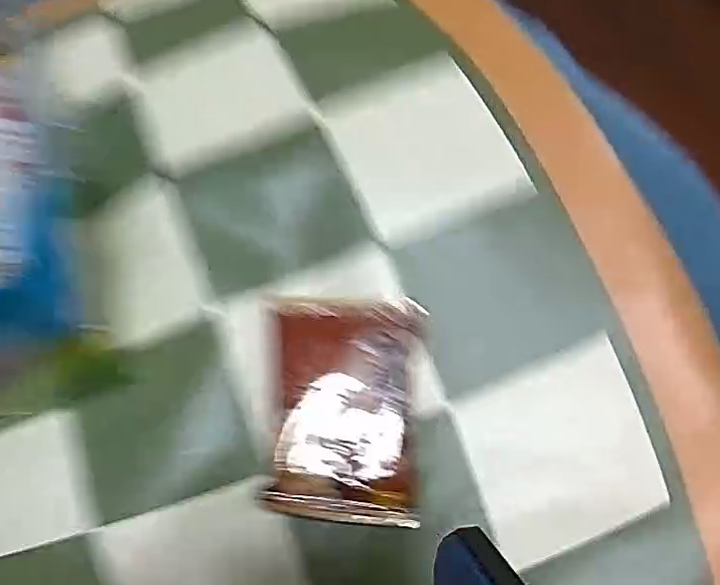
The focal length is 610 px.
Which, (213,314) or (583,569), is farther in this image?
(213,314)

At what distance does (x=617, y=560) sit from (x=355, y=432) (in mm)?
114

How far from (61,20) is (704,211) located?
15.94 inches

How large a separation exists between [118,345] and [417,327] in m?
0.129

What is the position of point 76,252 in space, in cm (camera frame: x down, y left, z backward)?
(-2.1, 13.5, -27.3)

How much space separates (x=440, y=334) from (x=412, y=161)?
8.0 cm

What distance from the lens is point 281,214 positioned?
0.894 ft

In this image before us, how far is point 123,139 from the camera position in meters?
0.295

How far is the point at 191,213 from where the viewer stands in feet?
0.902

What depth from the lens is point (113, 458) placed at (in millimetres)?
239

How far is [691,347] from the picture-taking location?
0.222 meters

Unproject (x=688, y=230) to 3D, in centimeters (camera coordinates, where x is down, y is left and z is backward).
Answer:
(-3.2, -16.1, -26.6)

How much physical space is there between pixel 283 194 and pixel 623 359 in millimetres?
163

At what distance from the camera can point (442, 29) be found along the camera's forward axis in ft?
1.016

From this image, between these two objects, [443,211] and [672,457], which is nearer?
[672,457]

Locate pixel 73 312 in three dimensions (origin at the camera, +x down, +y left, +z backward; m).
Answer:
(0.006, 0.097, -0.193)

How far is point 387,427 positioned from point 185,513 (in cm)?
9.0

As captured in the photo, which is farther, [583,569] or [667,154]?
[667,154]

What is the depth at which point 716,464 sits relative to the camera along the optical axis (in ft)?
0.671

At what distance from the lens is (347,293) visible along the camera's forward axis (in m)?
0.260

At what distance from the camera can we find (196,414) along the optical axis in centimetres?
24.5
